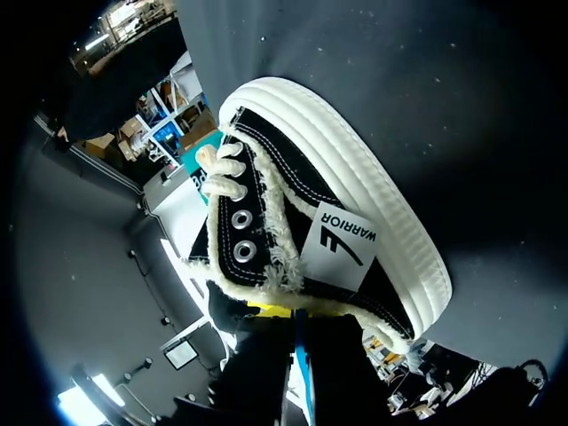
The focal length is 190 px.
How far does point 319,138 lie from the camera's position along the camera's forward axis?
3.75 inches

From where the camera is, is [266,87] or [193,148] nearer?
[266,87]

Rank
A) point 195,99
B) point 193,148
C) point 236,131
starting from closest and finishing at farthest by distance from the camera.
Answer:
1. point 236,131
2. point 193,148
3. point 195,99

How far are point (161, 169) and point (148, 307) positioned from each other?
2.71 metres

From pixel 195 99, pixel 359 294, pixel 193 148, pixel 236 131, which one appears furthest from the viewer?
pixel 195 99

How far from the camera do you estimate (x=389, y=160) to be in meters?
0.09

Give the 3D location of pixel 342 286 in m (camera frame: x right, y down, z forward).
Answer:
(0.023, 0.031, 0.090)

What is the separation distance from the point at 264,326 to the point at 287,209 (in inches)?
2.43

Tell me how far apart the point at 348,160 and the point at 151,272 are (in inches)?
151.68

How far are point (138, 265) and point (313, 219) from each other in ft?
12.63

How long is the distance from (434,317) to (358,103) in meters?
0.13

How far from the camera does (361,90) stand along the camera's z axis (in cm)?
6.8

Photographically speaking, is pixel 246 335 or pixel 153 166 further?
pixel 153 166

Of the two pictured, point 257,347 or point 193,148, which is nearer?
point 257,347

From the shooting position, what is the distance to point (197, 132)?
68.44 inches

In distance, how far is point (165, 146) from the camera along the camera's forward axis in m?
2.35

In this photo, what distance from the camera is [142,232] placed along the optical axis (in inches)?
108.94

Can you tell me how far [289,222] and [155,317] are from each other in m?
3.45

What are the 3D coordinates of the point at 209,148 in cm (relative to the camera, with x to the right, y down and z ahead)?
(-7.6, -6.8, 14.0)

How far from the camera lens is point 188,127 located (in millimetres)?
2321

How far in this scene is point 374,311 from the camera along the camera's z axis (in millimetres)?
86

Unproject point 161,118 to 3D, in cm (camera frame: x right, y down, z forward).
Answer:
(-188.6, -151.3, 178.2)

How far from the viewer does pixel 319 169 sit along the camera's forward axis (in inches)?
3.78
